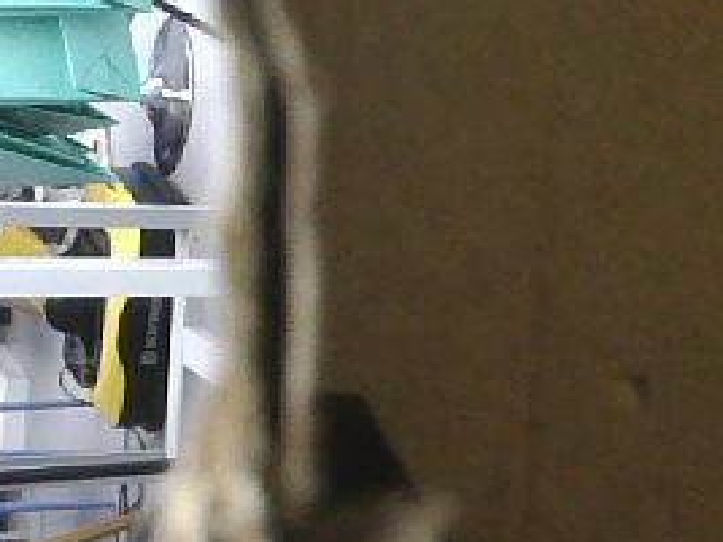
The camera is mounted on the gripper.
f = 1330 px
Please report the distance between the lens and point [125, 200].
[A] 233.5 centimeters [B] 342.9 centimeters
[B]
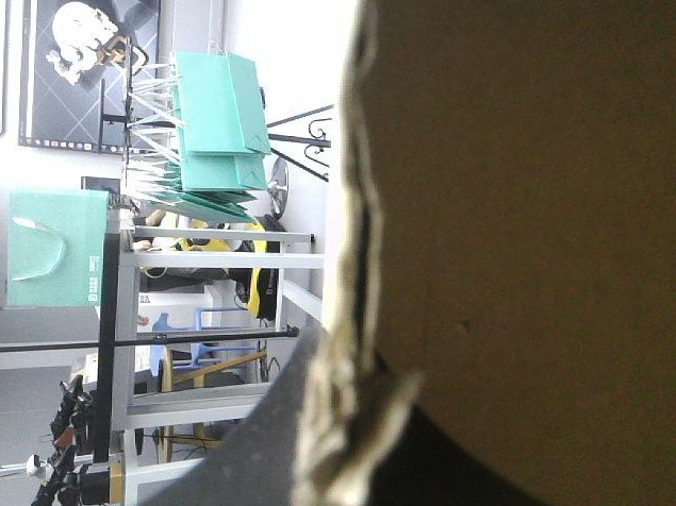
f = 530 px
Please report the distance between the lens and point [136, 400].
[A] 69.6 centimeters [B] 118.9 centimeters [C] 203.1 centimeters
[C]
